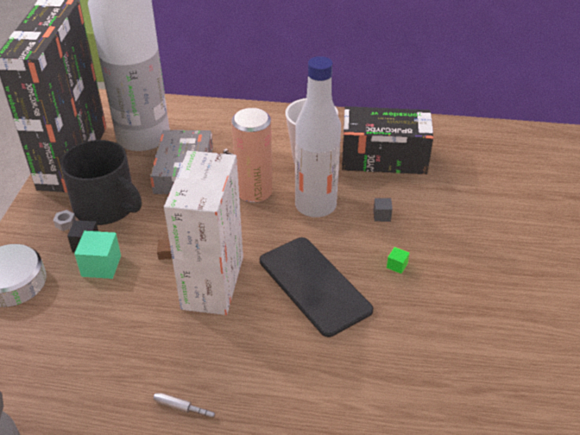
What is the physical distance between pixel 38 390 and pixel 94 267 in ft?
0.577

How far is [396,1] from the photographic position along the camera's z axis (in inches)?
50.60

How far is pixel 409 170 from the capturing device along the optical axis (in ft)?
3.521

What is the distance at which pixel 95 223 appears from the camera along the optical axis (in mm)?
953

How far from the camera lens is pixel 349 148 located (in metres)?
1.055

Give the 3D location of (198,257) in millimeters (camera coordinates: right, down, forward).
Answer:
(-106, 46, 812)

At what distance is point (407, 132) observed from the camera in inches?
40.92

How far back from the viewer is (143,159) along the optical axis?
3.628 feet

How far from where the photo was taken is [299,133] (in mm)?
926

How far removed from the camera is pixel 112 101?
1071 mm

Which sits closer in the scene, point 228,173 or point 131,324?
point 228,173

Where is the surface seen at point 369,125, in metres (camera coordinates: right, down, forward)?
(0.118, -0.136, 1.052)

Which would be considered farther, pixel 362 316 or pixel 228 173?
pixel 362 316

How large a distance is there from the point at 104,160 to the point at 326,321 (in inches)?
16.29

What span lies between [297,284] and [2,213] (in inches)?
66.27

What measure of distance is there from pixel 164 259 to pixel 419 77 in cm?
69.0

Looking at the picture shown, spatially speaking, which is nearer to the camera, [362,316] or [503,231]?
[362,316]
